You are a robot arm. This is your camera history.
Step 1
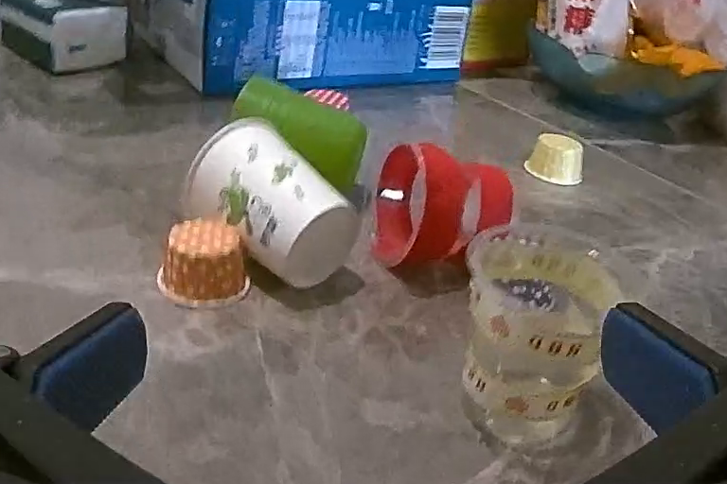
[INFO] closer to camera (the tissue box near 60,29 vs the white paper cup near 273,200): the white paper cup
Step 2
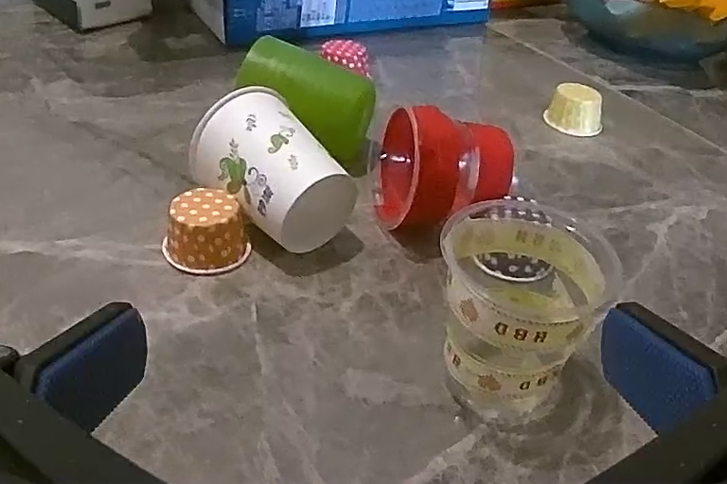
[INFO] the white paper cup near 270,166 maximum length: 100 millimetres
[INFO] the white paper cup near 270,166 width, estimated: 55 millimetres
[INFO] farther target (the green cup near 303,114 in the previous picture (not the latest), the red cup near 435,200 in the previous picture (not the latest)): the green cup
